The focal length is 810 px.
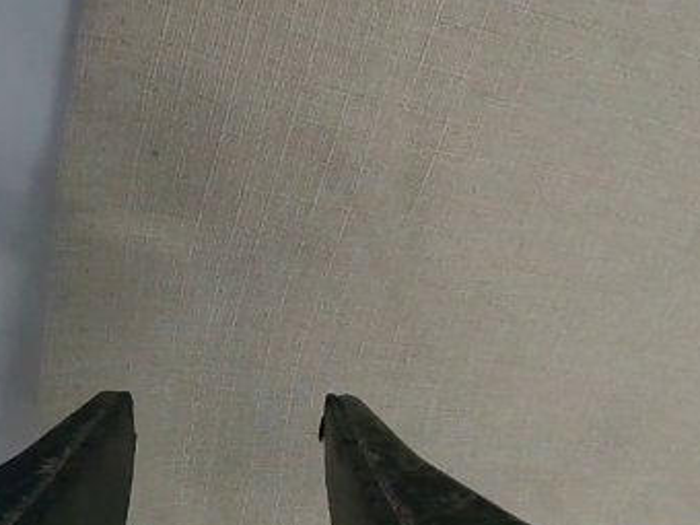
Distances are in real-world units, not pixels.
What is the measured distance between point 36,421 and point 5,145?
0.218 feet

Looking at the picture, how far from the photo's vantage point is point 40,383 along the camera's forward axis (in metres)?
0.18

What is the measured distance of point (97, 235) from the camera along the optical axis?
170 millimetres

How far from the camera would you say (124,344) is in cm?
18.3

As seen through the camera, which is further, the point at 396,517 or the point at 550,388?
the point at 550,388

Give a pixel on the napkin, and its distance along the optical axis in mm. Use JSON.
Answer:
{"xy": [521, 165], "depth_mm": 205}

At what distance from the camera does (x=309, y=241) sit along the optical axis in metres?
0.19

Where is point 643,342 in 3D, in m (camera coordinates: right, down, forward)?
(0.085, 0.024, 0.246)

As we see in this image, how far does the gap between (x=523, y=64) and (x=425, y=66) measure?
2.5 cm

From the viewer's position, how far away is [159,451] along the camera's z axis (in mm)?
198

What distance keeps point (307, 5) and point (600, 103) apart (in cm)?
8.0

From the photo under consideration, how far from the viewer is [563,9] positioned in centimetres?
19.1

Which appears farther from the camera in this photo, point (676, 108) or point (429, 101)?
point (676, 108)

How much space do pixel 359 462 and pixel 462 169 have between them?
0.10 metres

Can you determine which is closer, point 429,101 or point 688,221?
point 429,101

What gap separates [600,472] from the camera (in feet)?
0.86

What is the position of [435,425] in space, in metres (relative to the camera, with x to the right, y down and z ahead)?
(0.024, 0.046, 0.229)

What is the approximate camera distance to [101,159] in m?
0.16
